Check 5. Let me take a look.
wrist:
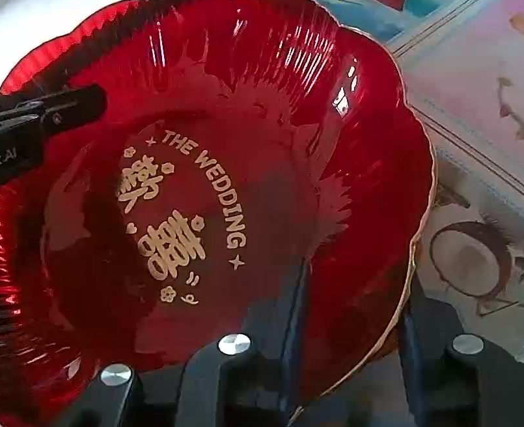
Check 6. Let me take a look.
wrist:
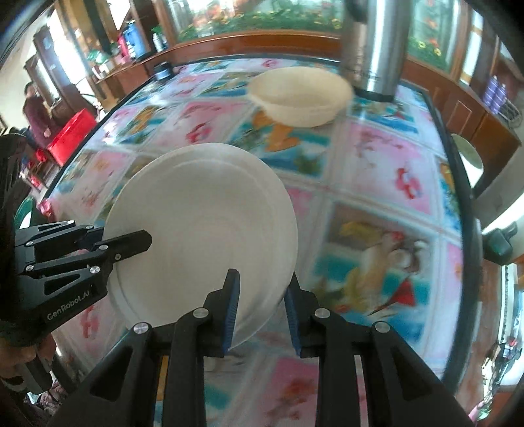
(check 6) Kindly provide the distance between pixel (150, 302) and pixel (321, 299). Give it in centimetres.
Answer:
13.8 cm
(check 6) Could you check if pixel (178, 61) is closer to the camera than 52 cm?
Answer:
nope
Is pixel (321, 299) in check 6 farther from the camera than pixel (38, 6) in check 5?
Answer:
nope
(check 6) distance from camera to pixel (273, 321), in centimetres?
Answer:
14.9 cm
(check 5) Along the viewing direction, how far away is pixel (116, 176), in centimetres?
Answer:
18.3 cm
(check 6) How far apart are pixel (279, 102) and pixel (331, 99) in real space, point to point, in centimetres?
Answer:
8.3 cm
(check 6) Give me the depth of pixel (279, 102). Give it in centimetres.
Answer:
28.4 cm
